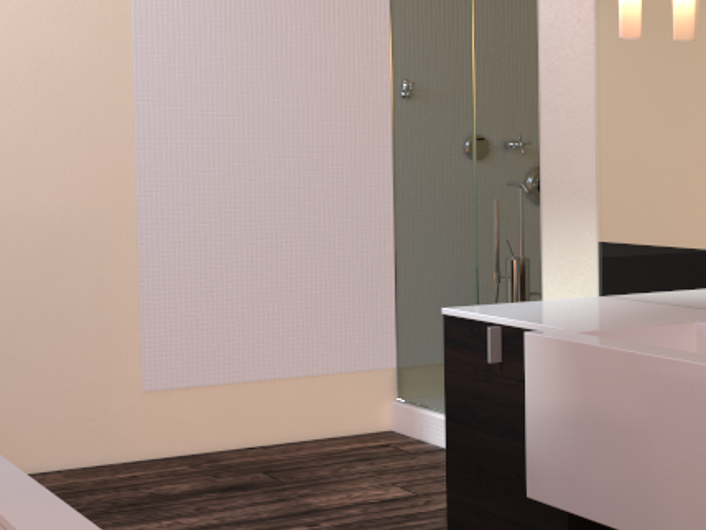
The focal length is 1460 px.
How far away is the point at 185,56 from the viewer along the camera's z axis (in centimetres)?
562

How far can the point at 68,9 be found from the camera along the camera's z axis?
543 centimetres

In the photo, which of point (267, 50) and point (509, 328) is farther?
point (267, 50)

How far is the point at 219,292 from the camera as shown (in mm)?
5731

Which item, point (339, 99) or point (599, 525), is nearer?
point (599, 525)

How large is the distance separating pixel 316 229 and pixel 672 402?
3968mm

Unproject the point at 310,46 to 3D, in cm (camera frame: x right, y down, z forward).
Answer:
(-17, -87, 583)

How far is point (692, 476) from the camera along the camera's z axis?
1.95 m

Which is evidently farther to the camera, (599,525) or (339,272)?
(339,272)

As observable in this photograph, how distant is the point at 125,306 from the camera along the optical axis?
5583 millimetres

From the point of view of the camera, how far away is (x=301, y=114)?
19.1 feet

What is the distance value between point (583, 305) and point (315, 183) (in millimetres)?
3241

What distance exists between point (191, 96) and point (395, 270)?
1.11m

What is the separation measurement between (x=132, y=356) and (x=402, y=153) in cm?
133

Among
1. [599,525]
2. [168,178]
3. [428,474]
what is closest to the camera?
[599,525]

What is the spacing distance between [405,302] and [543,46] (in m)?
3.00

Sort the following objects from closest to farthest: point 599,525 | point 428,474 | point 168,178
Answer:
point 599,525 < point 428,474 < point 168,178

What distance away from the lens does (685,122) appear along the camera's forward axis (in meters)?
2.60

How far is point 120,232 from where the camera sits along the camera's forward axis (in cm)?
555

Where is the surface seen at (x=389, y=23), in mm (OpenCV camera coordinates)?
(149, -989, 5976)

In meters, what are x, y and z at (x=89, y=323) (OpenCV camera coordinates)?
(-0.96, 0.21, 5.53)

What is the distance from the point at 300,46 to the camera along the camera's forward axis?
5.81 m

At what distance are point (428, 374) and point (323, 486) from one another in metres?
0.89
